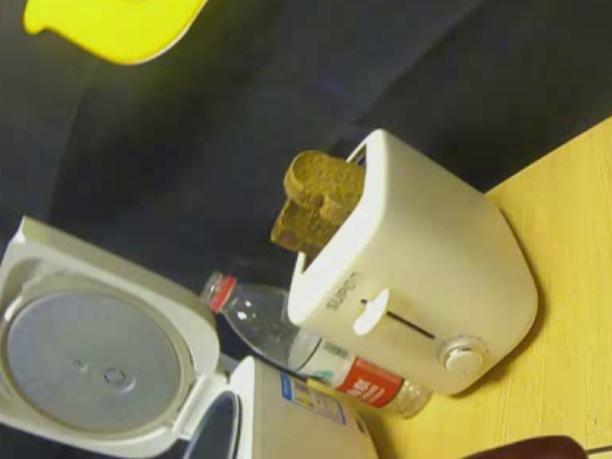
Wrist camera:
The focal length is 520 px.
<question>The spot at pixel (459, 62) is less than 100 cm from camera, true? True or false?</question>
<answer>True</answer>
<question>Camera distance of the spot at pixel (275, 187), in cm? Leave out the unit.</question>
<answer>70.6</answer>
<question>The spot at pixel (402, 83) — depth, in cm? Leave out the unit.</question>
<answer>55.1</answer>
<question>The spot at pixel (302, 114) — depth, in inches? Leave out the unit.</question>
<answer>24.5</answer>
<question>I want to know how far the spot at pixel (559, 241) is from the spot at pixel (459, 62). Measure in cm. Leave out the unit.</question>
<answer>25.6</answer>
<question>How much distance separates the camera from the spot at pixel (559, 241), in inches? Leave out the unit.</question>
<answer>15.3</answer>
